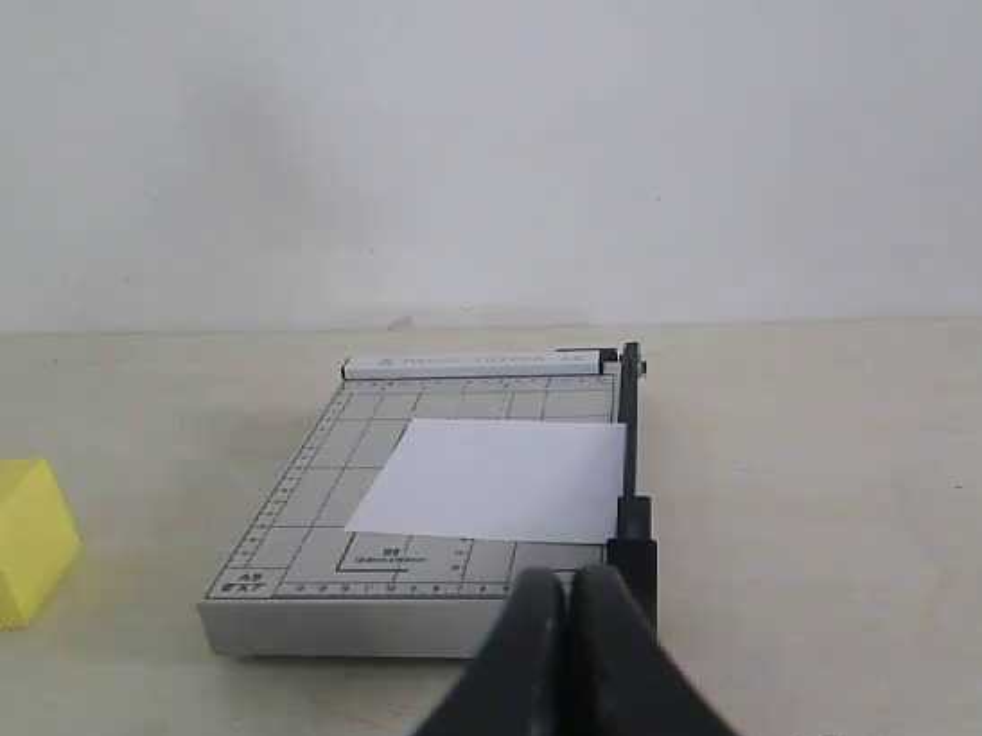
[request] Going to the yellow cube seen at column 38, row 530 and then back again, does the gripper move rightward first, in the camera's view?
[reply] No.
[request] I want a half-size crop that includes the yellow cube seen at column 38, row 530. Which half do I discard, left or right?
[reply] Right.
